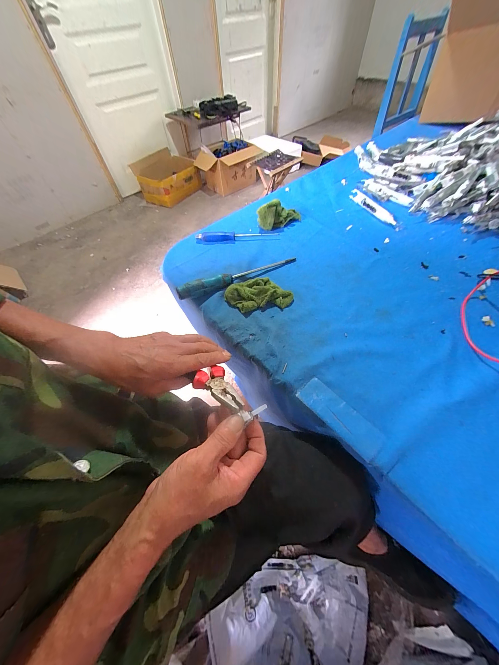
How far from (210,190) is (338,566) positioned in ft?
8.568

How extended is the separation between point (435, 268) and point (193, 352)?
1.595 feet

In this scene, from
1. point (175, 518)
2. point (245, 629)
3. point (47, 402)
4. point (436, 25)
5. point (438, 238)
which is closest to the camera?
point (175, 518)

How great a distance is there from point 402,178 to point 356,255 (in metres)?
0.335

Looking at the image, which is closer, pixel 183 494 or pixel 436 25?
pixel 183 494

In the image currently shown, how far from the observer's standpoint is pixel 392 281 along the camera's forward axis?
430mm

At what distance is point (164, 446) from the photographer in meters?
0.302

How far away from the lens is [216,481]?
226 millimetres

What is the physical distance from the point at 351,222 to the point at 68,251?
6.092 ft

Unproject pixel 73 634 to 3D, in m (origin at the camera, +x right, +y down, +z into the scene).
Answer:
(-0.135, 0.233, 0.175)

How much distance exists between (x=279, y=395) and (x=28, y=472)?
0.275 meters

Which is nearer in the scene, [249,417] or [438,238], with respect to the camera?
[249,417]

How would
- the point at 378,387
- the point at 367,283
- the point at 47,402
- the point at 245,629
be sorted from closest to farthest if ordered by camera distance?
the point at 47,402 < the point at 378,387 < the point at 367,283 < the point at 245,629

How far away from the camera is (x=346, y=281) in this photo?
0.441 metres

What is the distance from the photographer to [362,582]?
0.640m

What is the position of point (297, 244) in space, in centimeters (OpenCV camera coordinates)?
(10.9, -19.8, 51.1)

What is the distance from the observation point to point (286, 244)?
51.0cm

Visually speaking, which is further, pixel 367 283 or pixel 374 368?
pixel 367 283

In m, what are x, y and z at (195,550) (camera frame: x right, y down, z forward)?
(-0.071, 0.287, 0.298)

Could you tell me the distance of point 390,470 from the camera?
0.861ft

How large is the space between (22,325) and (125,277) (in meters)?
1.289

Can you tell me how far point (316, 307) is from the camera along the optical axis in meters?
0.409

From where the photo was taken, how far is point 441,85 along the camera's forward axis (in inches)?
34.97
